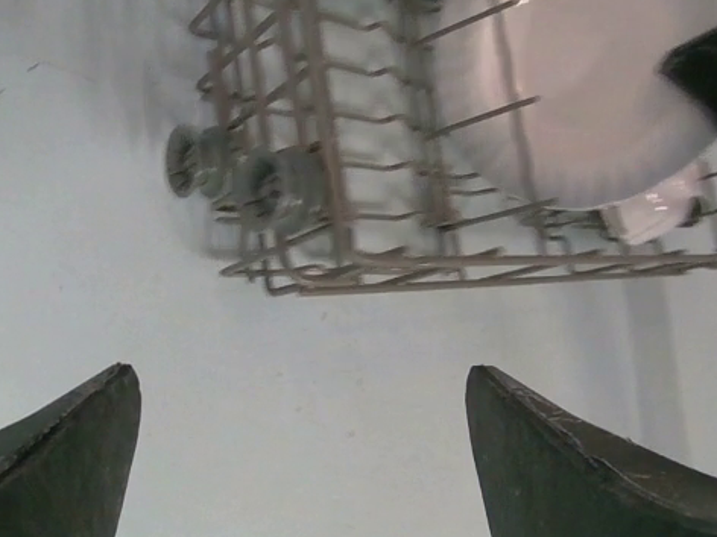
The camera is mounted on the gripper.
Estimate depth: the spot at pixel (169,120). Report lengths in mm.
Roughly 301 millimetres from the viewpoint.
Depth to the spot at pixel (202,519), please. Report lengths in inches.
11 inches or so.
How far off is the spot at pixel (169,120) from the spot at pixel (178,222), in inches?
Roughly 2 inches in a straight line.
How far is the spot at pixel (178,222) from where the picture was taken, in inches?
It's 12 inches away.
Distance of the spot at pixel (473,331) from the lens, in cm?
Maybe 42 centimetres.
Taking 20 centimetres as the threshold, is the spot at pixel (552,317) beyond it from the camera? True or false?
True.
